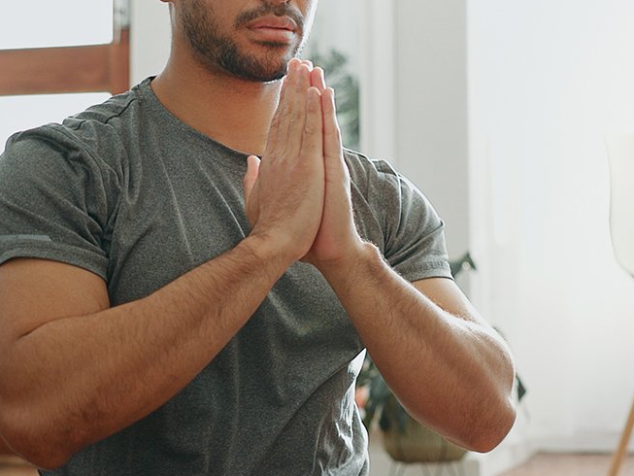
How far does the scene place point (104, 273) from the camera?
1321mm

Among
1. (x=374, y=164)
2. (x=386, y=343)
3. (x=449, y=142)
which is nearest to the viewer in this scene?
(x=386, y=343)

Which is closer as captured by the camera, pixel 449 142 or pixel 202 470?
pixel 202 470

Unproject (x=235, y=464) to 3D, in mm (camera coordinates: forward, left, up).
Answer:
(1328, 81, -227)

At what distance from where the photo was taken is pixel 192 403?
1339 millimetres

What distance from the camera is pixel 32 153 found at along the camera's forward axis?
1.34m

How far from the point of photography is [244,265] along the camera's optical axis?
1241 millimetres

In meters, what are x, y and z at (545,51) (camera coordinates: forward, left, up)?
(4.37, -0.76, 0.62)

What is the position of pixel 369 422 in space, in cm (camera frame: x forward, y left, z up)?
(359, -14, -50)

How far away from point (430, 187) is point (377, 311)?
2520 mm

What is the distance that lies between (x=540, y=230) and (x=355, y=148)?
31.4 inches

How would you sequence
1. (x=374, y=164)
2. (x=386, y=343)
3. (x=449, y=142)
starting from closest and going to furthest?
1. (x=386, y=343)
2. (x=374, y=164)
3. (x=449, y=142)

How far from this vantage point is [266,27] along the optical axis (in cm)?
141

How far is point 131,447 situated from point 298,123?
37cm

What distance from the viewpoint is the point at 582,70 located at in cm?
433

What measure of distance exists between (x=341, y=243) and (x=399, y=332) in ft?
0.35

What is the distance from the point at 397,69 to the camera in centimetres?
387

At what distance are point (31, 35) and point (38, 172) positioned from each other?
10.6 ft

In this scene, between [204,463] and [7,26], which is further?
[7,26]

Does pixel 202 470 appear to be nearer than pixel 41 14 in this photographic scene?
Yes

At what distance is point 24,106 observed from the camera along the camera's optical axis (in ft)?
14.5

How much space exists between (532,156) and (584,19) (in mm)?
486

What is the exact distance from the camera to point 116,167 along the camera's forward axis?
4.53 ft
